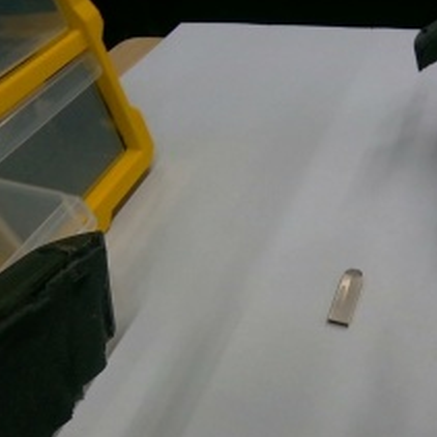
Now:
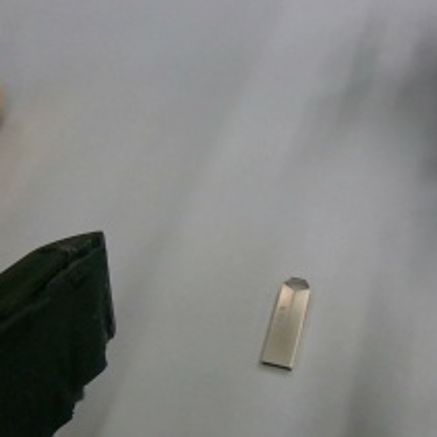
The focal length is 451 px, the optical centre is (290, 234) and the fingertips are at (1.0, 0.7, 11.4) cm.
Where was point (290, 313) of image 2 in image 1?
[349, 290]
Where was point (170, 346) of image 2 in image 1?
[264, 311]
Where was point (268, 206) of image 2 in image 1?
[334, 221]
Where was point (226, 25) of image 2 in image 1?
[309, 99]
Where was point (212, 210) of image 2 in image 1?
[295, 225]
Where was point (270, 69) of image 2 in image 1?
[339, 129]
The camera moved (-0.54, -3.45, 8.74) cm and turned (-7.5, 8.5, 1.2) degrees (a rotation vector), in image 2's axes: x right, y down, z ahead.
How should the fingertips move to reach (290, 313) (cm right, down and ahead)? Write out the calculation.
In image 1: (349, 290)
Lens distortion: small
Corrected for the turn = (349, 290) rotated by (7.5, -8.5, -1.2) degrees = (282, 230)
Shift in y = 230 - 313 = -83 px
Pixels from centre = 230 - 234 = -4 px
Depth = (focal length * move down - pixels from centre * move ahead) / shift = (451 * (-3.45) - (-4) * 8.74) / (-83) = (-1555.95 - (-34.96)) / (-83) = -1520.99 / (-83) = 18.3 cm
Right of the camera = (x - centre x) * depth / focal length = (290 - 290) * 18.3 / 451 = 0.0 cm
Down from the camera = (y - centre y) * depth / focal length = (313 - 234) * 18.3 / 451 = 3.2 cm
From the fingertips = (right, down, depth) - fingertips = (0.0, 3.2, 18.3) - (1.0, 0.7, 11.4) = (-1.0, 2.5, 6.9) cm
Between the fingers? no
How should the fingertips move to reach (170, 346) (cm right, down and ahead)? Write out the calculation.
In image 1: (264, 311)
Lens distortion: small
Corrected for the turn = (264, 311) rotated by (7.5, -8.5, -1.2) degrees = (198, 253)
Shift in y = 253 - 346 = -93 px
Pixels from centre = 253 - 234 = 19 px
Depth = (focal length * move down - pixels from centre * move ahead) / shift = (451 * (-3.45) - 19 * 8.74) / (-93) = (-1555.95 - 166.06) / (-93) = -1722.01 / (-93) = 18.5 cm
Right of the camera = (x - centre x) * depth / focal length = (170 - 290) * 18.5 / 451 = -4.9 cm
Down from the camera = (y - centre y) * depth / focal length = (346 - 234) * 18.5 / 451 = 4.6 cm
From the fingertips = (right, down, depth) - fingertips = (-4.9, 4.6, 18.5) - (1.0, 0.7, 11.4) = (-5.9, 3.9, 7.1) cm
Between the fingers? no
